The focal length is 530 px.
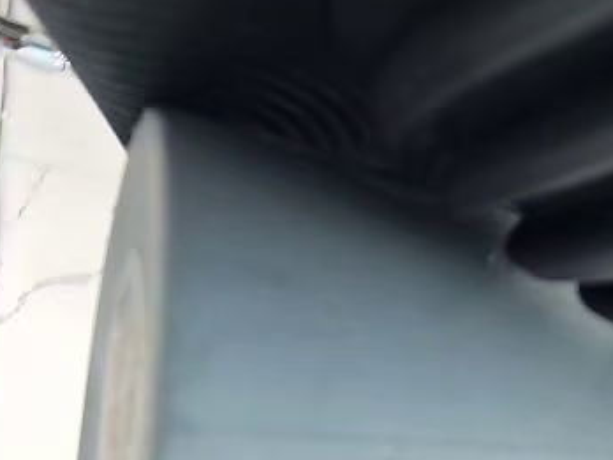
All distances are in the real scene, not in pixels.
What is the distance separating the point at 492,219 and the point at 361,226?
0.02 meters

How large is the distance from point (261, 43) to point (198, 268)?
0.03 m

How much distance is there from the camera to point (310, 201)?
0.230 ft

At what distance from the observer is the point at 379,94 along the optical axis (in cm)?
6.7

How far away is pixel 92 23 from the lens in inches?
2.92

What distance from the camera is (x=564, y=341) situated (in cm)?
7.1

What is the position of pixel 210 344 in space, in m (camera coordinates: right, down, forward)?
(-0.011, 0.013, 0.060)

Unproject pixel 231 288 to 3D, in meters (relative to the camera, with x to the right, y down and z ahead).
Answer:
(-0.009, 0.007, 0.063)

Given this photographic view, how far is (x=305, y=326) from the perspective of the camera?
0.204ft

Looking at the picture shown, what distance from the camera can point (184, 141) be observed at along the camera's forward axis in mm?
75

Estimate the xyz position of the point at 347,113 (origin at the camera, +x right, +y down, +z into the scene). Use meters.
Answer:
(0.005, -0.014, 0.070)

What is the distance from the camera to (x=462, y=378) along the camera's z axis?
6.5 cm

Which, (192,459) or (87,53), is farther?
(87,53)

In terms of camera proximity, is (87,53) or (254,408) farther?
(87,53)

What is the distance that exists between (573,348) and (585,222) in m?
0.02

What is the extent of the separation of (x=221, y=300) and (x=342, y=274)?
0.01 meters

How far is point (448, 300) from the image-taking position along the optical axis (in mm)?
68

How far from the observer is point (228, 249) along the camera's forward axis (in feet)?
0.21

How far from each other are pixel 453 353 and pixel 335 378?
0.02 metres
